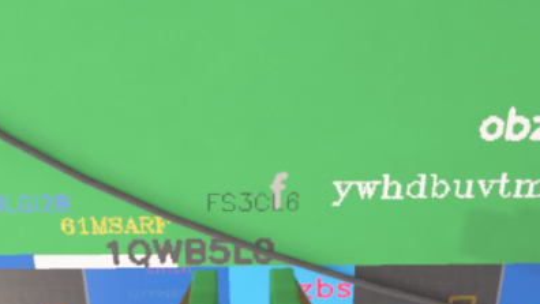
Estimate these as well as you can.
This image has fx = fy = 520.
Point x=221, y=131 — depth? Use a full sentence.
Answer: Point x=221, y=131 has a depth from the camera of 19.9 cm.
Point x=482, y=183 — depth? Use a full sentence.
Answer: Point x=482, y=183 has a depth from the camera of 21.3 cm.
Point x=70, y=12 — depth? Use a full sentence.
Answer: Point x=70, y=12 has a depth from the camera of 18.1 cm.
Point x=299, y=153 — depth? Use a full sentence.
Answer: Point x=299, y=153 has a depth from the camera of 20.4 cm.
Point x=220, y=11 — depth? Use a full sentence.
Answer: Point x=220, y=11 has a depth from the camera of 18.5 cm.
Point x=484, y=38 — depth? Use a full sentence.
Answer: Point x=484, y=38 has a depth from the camera of 19.5 cm.
